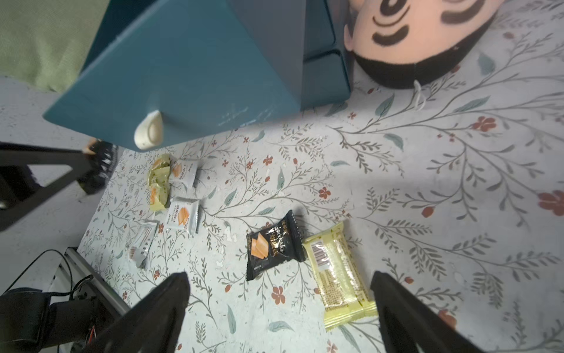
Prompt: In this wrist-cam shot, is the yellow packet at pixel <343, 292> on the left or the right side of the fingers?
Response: right

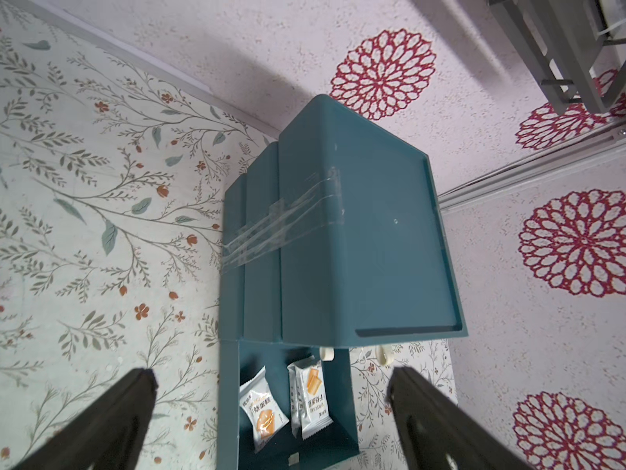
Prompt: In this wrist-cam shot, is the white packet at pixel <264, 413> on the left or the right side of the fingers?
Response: left

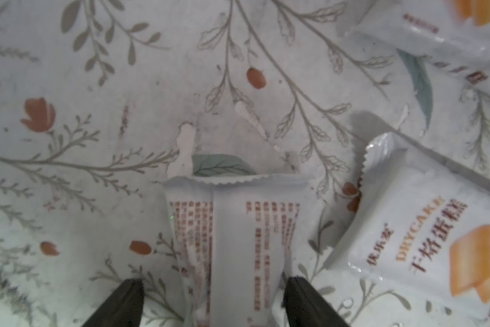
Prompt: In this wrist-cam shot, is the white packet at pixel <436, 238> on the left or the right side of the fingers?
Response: right

